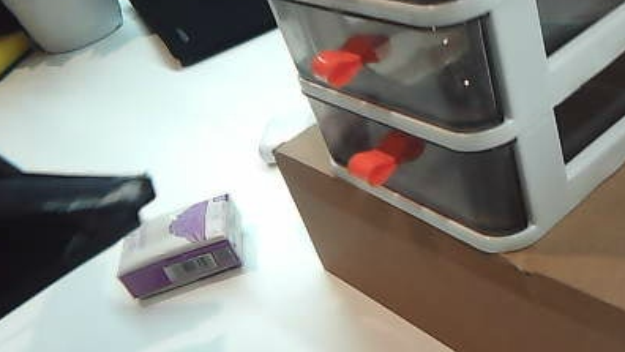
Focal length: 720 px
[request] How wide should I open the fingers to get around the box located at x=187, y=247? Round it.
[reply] Approximately 5 cm
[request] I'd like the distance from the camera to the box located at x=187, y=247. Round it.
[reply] Approximately 46 cm
